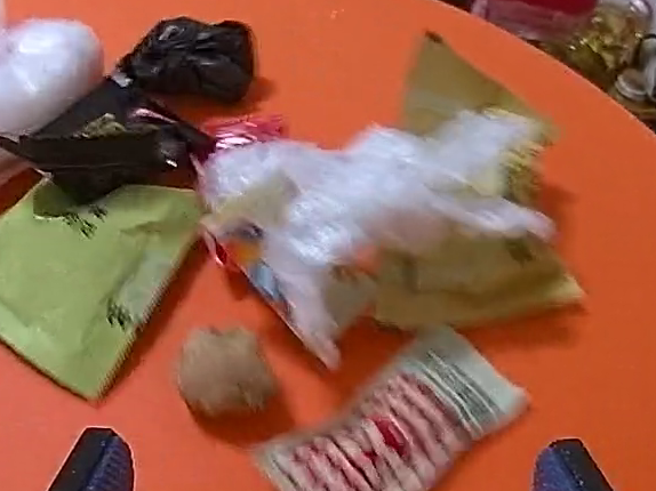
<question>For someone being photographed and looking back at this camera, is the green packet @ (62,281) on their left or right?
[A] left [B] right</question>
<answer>B</answer>
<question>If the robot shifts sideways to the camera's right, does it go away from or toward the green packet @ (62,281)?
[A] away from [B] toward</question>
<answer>A</answer>
